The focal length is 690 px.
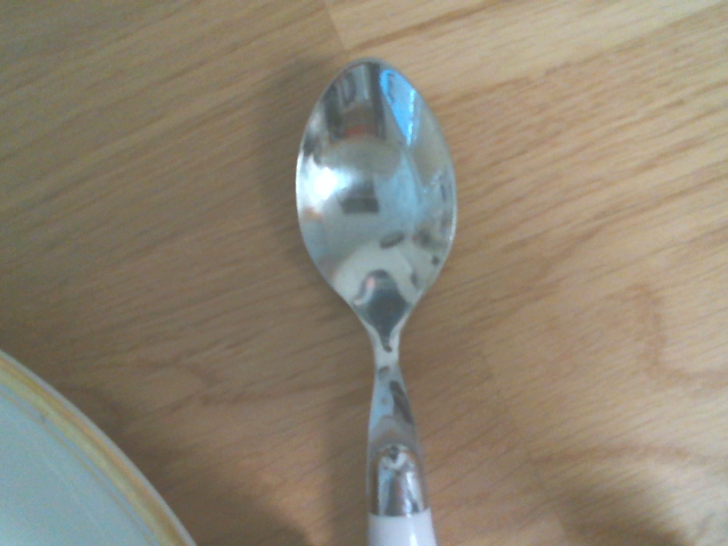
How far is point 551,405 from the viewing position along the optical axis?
0.516 feet

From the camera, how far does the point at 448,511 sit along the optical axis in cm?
15.5

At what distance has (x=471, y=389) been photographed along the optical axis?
6.21 inches

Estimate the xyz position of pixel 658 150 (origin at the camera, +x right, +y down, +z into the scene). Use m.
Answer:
(0.069, -0.027, 0.163)

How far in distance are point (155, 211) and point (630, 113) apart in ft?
0.373

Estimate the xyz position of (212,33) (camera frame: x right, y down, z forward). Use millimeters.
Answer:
(-36, -55, 165)

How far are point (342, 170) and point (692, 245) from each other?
0.083 meters

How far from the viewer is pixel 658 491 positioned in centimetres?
15.6

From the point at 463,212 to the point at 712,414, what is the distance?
0.072 metres

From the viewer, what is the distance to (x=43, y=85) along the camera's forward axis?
0.536 feet

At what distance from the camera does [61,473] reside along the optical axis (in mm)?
138

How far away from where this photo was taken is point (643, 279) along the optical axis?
0.525 ft

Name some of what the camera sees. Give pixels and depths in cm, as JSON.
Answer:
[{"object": "small spoon", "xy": [381, 205], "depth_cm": 14.9}]

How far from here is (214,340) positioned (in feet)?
0.521

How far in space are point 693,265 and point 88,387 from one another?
5.56 inches
